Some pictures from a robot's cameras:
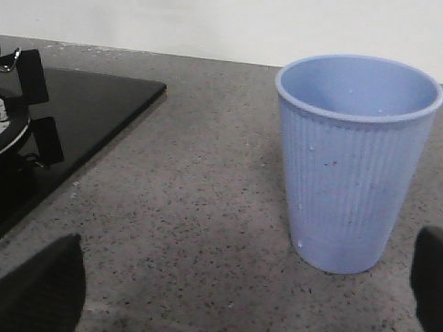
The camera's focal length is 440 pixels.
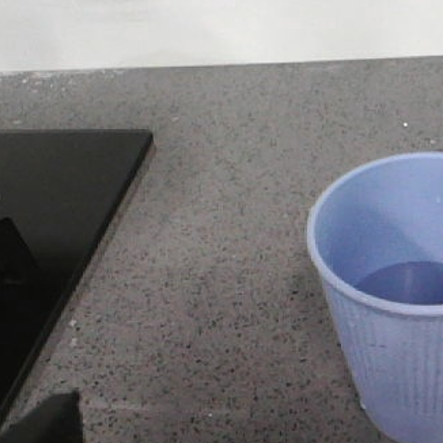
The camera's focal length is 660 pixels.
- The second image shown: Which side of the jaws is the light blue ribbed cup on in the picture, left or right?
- right
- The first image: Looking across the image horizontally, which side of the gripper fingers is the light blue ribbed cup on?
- right
